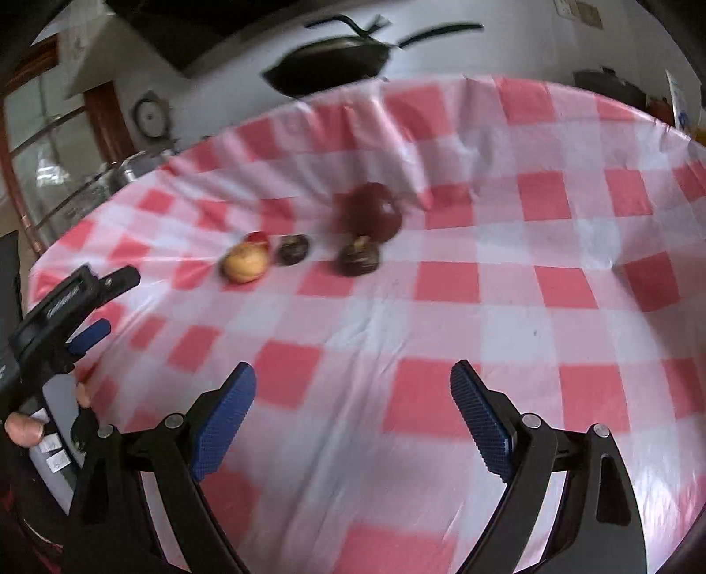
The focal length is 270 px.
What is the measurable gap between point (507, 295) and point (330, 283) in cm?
16.3

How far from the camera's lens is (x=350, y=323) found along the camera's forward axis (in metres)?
0.217

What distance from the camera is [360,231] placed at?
27.1 cm

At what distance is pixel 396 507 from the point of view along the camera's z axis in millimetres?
108

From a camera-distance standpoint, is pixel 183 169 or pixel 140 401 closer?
pixel 140 401

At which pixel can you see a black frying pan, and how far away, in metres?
(336, 64), 0.393 metres

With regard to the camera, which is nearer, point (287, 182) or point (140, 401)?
point (140, 401)

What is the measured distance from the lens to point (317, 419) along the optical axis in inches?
6.27

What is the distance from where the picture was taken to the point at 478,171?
0.245 m

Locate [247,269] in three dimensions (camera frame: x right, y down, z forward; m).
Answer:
(-0.117, -0.027, 0.281)

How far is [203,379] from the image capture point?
0.202 metres

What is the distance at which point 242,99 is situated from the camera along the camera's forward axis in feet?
2.490

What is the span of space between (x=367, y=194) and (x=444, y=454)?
0.236 meters

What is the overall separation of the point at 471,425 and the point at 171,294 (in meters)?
0.396

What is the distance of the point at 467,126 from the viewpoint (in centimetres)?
21.6

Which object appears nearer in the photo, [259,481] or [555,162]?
[259,481]

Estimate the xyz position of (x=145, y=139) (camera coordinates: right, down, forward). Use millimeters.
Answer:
(-996, -736, 850)

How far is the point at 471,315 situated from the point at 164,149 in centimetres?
122.4
